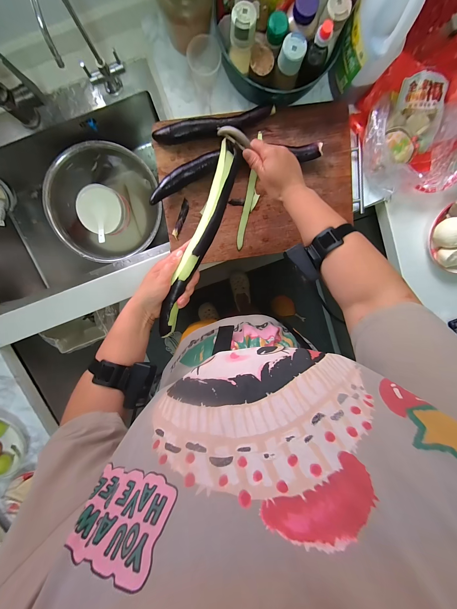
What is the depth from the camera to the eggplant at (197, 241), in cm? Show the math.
Edges: (232, 152), (164, 338)
Actual size parallel to the image plane ≈ 36.2 cm
Apparent size = √((232 - 164)² + (338 - 152)²) = 198 px
Focal length ≈ 220 px
Distance = focal length · actual size / apparent size = 220 · 36.2 / 198 = 40.2 cm
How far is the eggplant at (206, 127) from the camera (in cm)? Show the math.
Edges: (152, 137), (271, 114)
Actual size parallel to the image plane ≈ 28.9 cm
Apparent size = √((271 - 152)² + (137 - 114)²) = 121 px
Distance = focal length · actual size / apparent size = 220 · 28.9 / 121 = 52.5 cm
